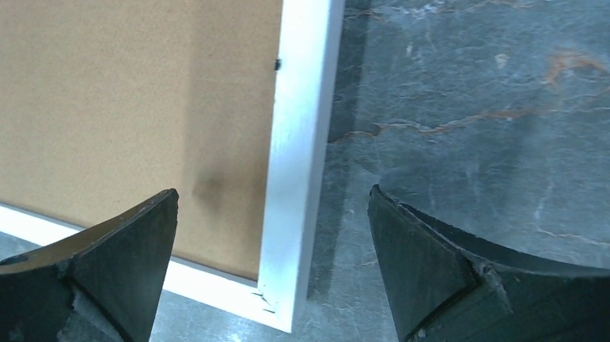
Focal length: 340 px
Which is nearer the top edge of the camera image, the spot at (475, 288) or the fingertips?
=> The fingertips.
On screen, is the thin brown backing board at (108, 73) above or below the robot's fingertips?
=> Above.
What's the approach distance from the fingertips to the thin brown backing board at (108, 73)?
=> ~5.6 centimetres.
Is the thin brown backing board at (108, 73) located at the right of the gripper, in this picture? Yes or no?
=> No.
